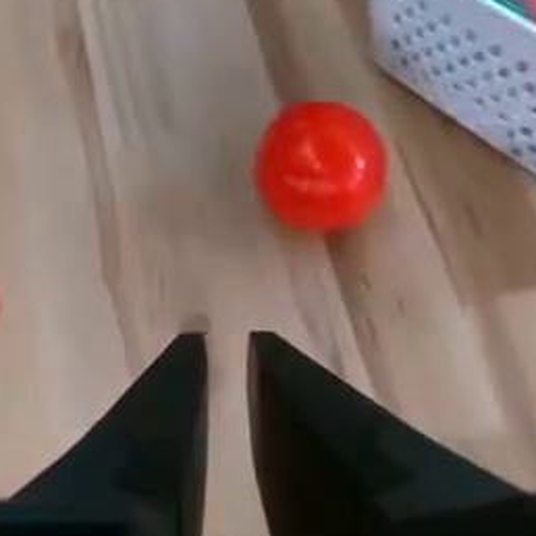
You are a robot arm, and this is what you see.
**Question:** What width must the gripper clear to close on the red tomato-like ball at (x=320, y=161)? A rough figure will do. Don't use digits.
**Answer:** five centimetres

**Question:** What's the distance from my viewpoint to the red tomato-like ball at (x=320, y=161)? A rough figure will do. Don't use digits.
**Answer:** twenty-seven centimetres

